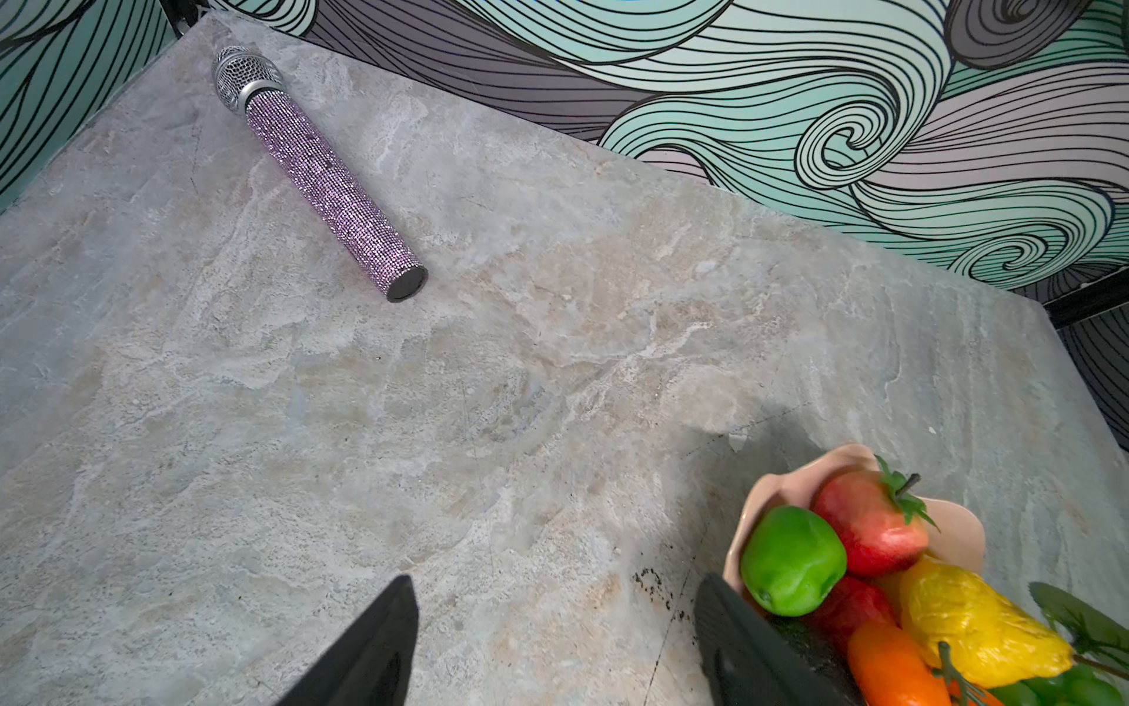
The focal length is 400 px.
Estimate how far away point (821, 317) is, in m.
0.441
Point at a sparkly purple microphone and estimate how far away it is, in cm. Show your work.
Location: (249, 79)
Edges: (220, 50), (419, 288)
Size in pixels = sqrt((419 - 220)^2 + (288 - 50)^2) = 310 px
Actual size ≈ 23.2 cm
Distance from the camera = focal length * actual size / size in pixels = 400 * 23.2 / 310 = 29.9 cm
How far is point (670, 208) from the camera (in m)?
0.450
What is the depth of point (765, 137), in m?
0.467
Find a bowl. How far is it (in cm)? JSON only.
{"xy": [958, 542], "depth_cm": 28.5}
